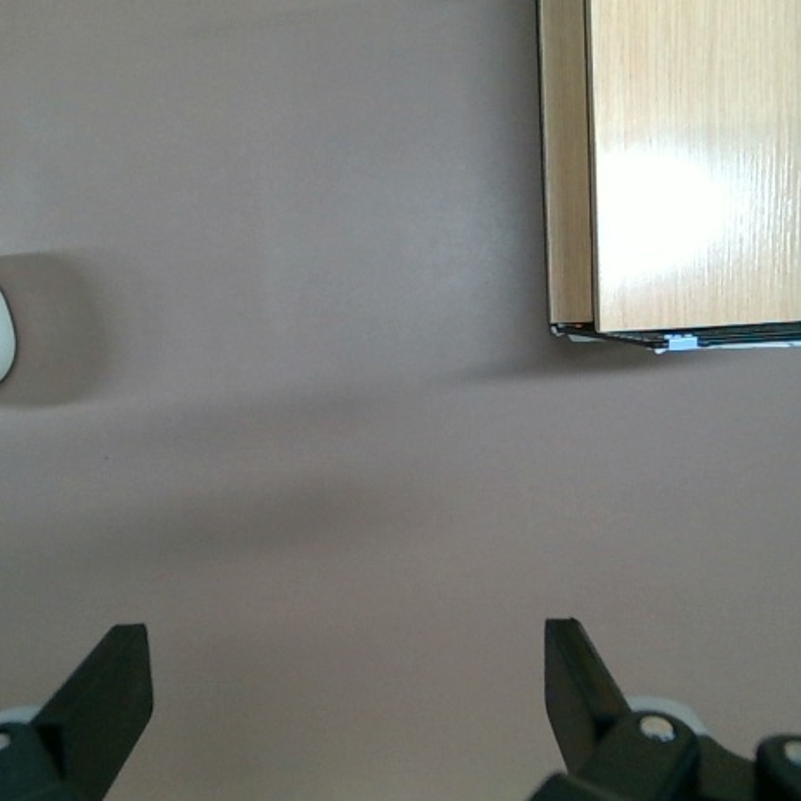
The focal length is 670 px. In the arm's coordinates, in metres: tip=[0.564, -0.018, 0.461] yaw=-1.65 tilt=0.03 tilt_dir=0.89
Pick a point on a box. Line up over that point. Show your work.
Box: pixel (701, 151)
Where the gripper would land: (399, 386)
Gap right in the image ≈ 0.209 m
Gap up in the image ≈ 0.173 m
Image right, in the arm's axes = (cos(yaw), sin(yaw)) = (cos(-1.65), sin(-1.65)) = (-0.079, -0.997)
Image up, in the arm's axes = (-sin(yaw), cos(yaw)) = (0.997, -0.079)
Move = gap right × image right + gap up × image up = 0.209 × (-0.079, -0.997) + 0.173 × (0.997, -0.079) = (0.156, -0.222) m
Goal = tip + move = (0.564, -0.018) + (0.156, -0.222) = (0.720, -0.240) m
Length of the move = √(0.156² + (-0.222)²) = 0.271 m
Lined up already (within 0.02 m)? 0.271 ≥ 0.02, so no
